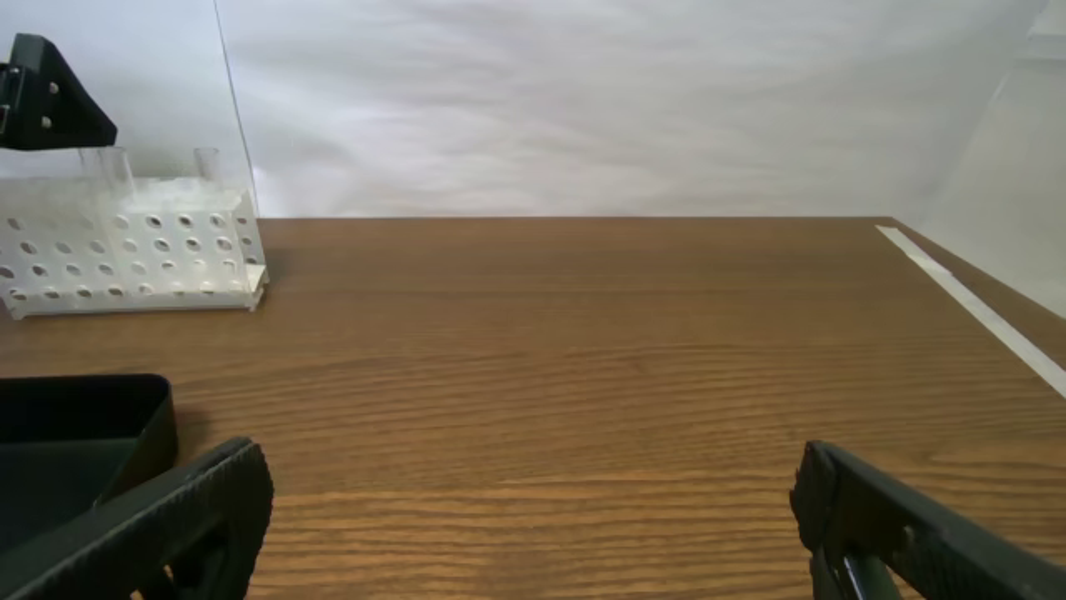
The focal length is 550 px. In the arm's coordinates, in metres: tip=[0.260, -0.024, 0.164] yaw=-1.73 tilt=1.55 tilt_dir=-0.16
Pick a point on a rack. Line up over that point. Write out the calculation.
Rack: pixel (135, 247)
Where the gripper would land: below the image
Offset right in the image ≈ -0.295 m
Offset up in the image ≈ 0.296 m
Image right, in the arm's axes = (cos(yaw), sin(yaw)) = (cos(-1.73), sin(-1.73)) = (-0.159, -0.987)
Image up, in the arm's axes = (-sin(yaw), cos(yaw)) = (0.987, -0.159)
Move = offset right × image right + offset up × image up = -0.295 × (-0.159, -0.987) + 0.296 × (0.987, -0.159) = (0.339, 0.244) m
Goal = tip + move = (0.260, -0.024) + (0.339, 0.244) = (0.599, 0.220) m
Distance to move = √(0.339² + 0.244²) = 0.418 m
Lined up before moving (within 0.02 m)? 0.418 ≥ 0.02, so no
